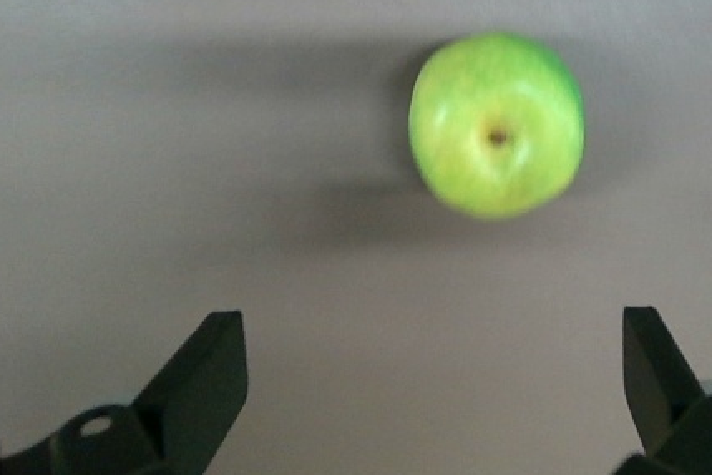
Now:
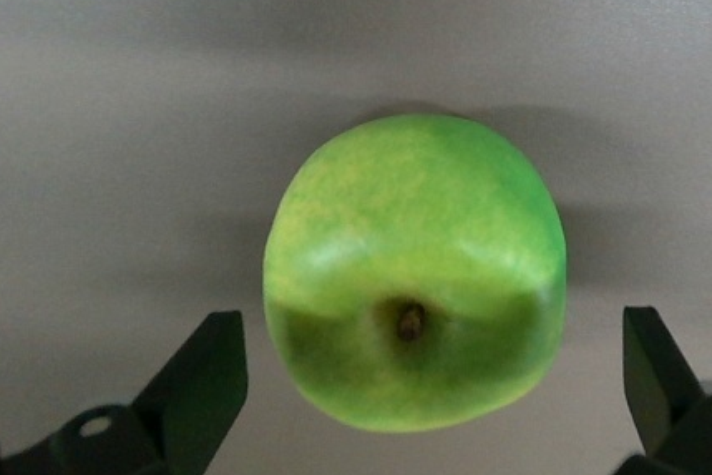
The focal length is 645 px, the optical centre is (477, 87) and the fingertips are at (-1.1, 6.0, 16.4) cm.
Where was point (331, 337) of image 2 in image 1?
[455, 144]
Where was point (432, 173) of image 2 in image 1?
[506, 51]
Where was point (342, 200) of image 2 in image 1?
[458, 68]
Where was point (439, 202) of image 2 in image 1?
[512, 65]
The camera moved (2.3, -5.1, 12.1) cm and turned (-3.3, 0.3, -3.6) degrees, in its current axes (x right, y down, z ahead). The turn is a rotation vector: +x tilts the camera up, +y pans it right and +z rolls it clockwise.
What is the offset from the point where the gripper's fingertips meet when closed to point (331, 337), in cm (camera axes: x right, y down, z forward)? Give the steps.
Same point in image 1: (455, 144)
Lens distortion: small
Corrected for the turn = (455, 144) rotated by (3.3, -0.3, 3.6) degrees = (449, 105)
Parallax in y = 105 − 337 = -232 px
Pixels from centre = 105 − 87 = 18 px
Depth = (focal length × move down − pixels from centre × move ahead) ÷ parallax = (645 × (-5.1) − 18 × 12.1) ÷ (-232) = (-3289.5 − 217.8) ÷ (-232) = -3507.3 ÷ (-232) = 15.1 cm
Right of the camera = (x − centre x) × depth ÷ focal length = (331 − 477) × 15.1 ÷ 645 = -3.4 cm
Down from the camera = (y − centre y) × depth ÷ focal length = (337 − 87) × 15.1 ÷ 645 = 5.9 cm
Offset = (right, down, depth) − fingertips = (-3.4, 5.9, 15.1) − (-1.1, 6.0, 16.4) = (-2.3, -0.1, -1.3) cm
Between the fingers? maybe
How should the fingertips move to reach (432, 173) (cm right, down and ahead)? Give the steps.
Same point in image 1: (506, 51)
Lens distortion: small
Corrected for the turn = (506, 51) rotated by (3.3, -0.3, 3.6) degrees = (506, 15)
Parallax in y = 15 − 173 = -158 px
Pixels from centre = 15 − 87 = -72 px
Depth = (focal length × move down − pixels from centre × move ahead) ÷ parallax = (645 × (-5.1) − (-72) × 12.1) ÷ (-158) = (-3289.5 − (-871.2)) ÷ (-158) = -2418.3 ÷ (-158) = 15.3 cm
Right of the camera = (x − centre x) × depth ÷ focal length = (432 − 477) × 15.3 ÷ 645 = -1.1 cm
Down from the camera = (y − centre y) × depth ÷ focal length = (173 − 87) × 15.3 ÷ 645 = 2.0 cm
Offset = (right, down, depth) − fingertips = (-1.1, 2.0, 15.3) − (-1.1, 6.0, 16.4) = (0.0, -4.0, -1.1) cm
Between the fingers? no
